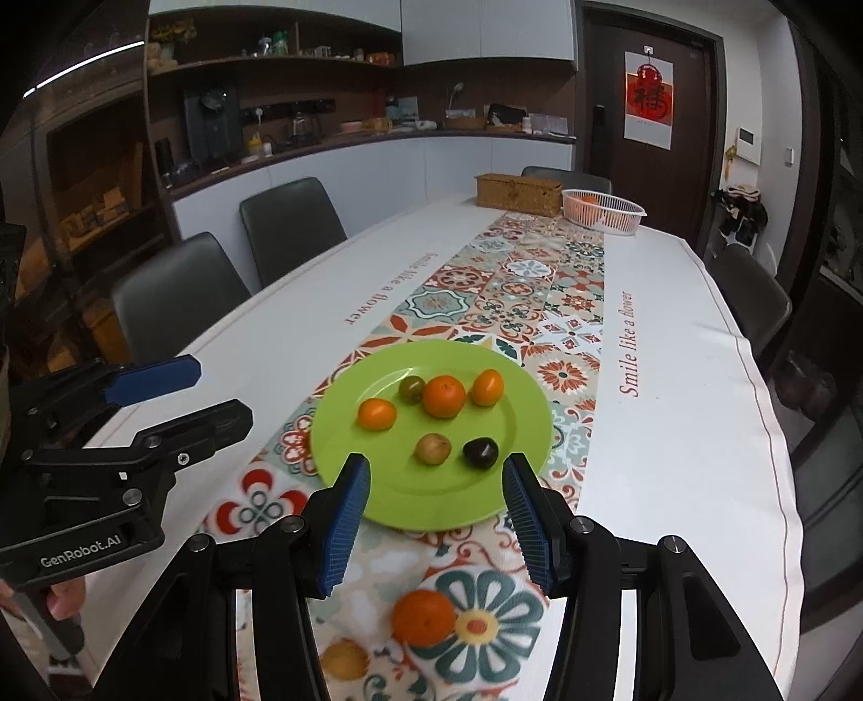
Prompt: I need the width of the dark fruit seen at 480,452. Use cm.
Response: 2.9 centimetres

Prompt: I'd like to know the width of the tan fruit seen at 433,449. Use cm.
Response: 2.7 centimetres

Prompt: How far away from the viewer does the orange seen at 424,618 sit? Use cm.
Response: 15.7 centimetres

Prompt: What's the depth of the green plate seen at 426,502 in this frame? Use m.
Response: 0.238 metres

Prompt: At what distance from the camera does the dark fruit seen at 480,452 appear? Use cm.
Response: 25.7 centimetres

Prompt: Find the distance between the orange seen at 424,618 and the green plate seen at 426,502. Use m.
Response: 0.093 metres

